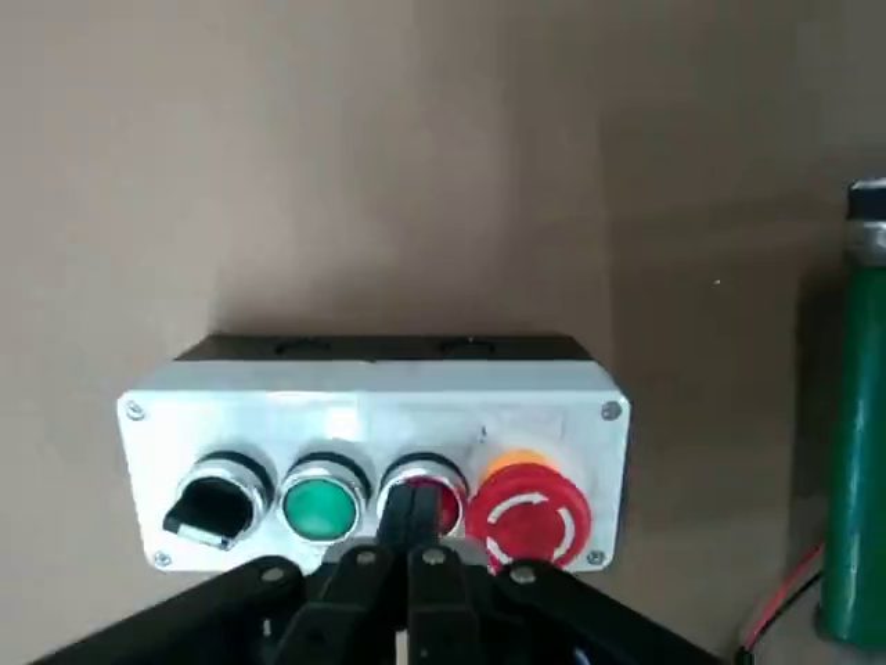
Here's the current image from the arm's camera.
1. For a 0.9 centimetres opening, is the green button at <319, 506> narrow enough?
Nope.
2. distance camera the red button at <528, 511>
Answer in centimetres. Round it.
16 centimetres.
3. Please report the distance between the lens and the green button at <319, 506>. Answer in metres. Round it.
0.17 metres.
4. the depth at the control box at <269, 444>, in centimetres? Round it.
18 centimetres.
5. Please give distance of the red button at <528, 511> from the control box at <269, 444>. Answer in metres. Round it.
0.09 metres.
